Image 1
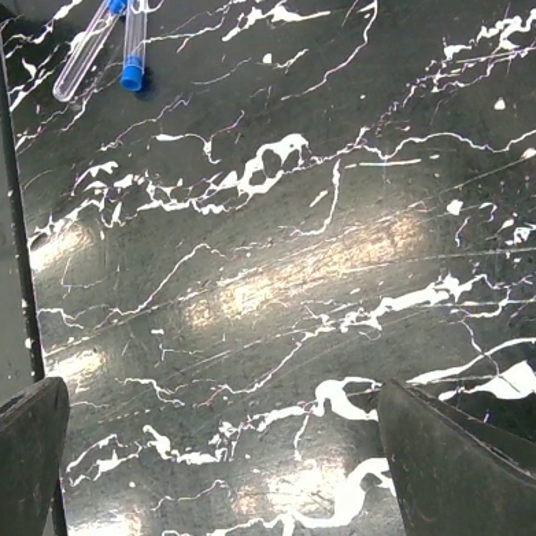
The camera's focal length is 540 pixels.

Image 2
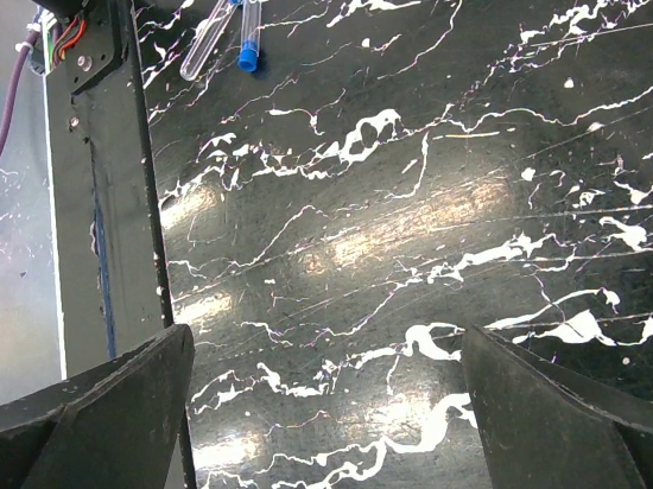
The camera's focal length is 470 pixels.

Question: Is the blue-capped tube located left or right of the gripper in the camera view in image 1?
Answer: Left.

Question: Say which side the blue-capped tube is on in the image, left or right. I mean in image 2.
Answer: Left.

